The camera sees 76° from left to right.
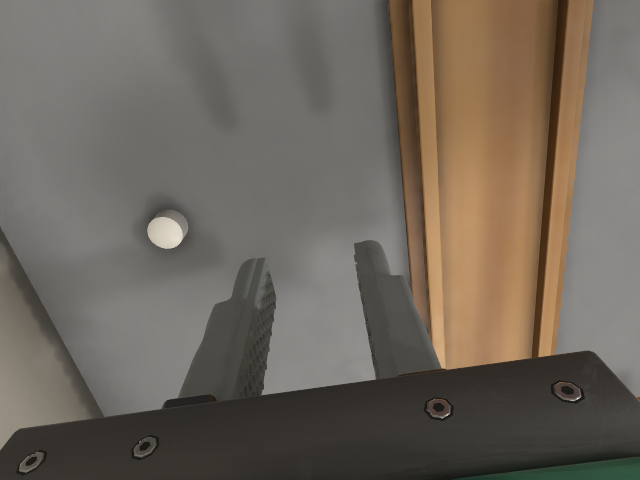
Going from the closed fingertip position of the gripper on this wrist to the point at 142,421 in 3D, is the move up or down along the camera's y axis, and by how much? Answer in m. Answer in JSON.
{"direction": "down", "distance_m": 0.021}

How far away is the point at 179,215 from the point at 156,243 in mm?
19

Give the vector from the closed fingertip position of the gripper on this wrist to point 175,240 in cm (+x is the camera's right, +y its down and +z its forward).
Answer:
(-7.2, -1.2, 4.8)

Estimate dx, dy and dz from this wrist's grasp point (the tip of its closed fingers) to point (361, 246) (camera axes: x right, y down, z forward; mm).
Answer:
(18, -10, -10)

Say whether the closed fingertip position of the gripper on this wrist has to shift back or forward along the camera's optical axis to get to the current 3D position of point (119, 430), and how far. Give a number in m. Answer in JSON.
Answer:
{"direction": "back", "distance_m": 0.089}

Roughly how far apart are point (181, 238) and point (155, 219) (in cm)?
1.6

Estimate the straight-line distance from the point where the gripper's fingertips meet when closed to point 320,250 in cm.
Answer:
6.6

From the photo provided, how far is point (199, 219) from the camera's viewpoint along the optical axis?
0.22 meters

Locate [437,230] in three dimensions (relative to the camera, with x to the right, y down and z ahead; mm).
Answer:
(61, -5, 213)

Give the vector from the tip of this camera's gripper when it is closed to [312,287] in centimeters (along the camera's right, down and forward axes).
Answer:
(-0.2, 1.5, 7.6)

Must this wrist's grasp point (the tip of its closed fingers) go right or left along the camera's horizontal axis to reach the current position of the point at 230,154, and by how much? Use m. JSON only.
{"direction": "left", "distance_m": 0.043}

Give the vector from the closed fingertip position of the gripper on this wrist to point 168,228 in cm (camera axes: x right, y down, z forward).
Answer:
(-7.5, -1.8, 4.5)

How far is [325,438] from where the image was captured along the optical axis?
66 millimetres

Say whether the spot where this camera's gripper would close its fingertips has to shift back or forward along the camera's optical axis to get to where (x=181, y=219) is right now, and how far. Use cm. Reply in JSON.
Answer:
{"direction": "forward", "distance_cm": 5.1}

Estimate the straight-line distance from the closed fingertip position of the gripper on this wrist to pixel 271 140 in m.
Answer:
0.08

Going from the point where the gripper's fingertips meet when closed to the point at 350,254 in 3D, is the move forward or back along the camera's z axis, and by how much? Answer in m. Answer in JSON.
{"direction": "forward", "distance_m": 0.067}

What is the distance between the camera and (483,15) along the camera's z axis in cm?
17.8

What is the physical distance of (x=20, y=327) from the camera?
0.773 feet

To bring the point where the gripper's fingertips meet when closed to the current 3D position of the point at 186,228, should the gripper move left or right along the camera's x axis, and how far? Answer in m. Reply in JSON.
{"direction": "left", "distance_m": 0.069}

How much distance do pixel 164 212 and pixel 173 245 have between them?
1.8cm
